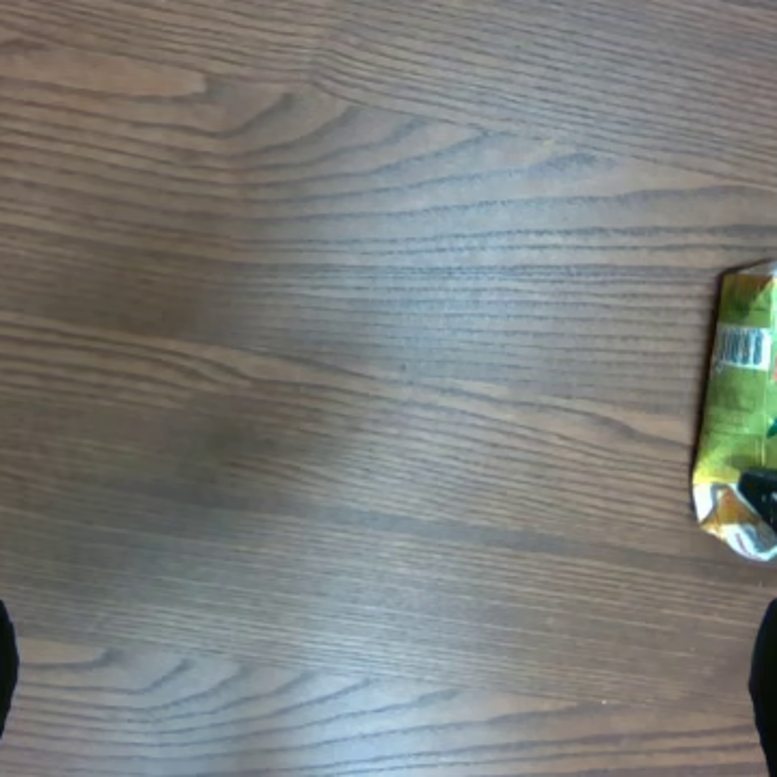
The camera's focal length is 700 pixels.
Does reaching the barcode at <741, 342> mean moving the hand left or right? It's right for the barcode at <741, 342>.
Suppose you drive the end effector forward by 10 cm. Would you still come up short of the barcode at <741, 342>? Yes
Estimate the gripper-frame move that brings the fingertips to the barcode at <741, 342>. It's 17.7 cm to the right, 5.3 cm down and 23.9 cm forward in the gripper's frame.
